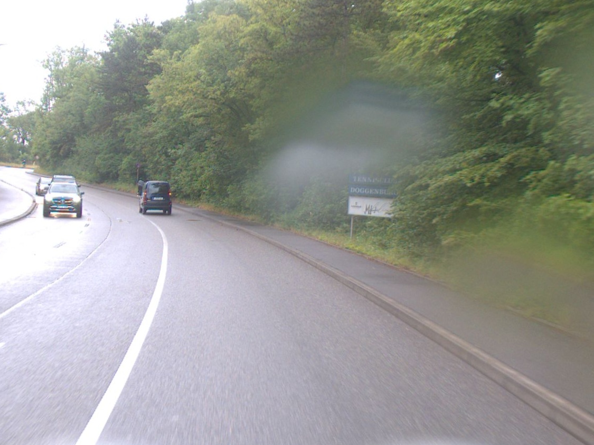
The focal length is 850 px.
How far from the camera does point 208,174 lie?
50.1 metres

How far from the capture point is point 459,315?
10.5 m

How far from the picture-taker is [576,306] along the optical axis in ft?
33.3

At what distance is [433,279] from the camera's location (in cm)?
1460

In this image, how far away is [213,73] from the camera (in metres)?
41.4

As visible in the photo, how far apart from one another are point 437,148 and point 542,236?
6340mm

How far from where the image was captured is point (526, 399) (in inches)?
266

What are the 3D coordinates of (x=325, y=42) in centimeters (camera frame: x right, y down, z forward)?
(114, -688, 3415)

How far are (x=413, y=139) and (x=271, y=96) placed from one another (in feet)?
48.5

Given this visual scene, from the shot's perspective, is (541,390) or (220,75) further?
(220,75)

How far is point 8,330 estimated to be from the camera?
948 centimetres

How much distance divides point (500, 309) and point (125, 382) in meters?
5.82

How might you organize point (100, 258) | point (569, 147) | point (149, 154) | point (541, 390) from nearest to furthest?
point (541, 390) < point (569, 147) < point (100, 258) < point (149, 154)

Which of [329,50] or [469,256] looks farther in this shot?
[329,50]

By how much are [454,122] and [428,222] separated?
384 cm

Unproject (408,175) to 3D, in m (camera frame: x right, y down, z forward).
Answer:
(2.57, -1.03, 19.73)

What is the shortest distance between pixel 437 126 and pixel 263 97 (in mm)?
17960

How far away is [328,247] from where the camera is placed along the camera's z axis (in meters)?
23.3

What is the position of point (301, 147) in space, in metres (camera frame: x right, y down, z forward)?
(0.18, -2.82, 33.68)

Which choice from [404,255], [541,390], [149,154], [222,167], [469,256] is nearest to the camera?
[541,390]

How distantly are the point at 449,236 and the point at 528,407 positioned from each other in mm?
8609

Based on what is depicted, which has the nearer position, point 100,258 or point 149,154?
point 100,258

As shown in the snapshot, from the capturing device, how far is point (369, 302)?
497 inches
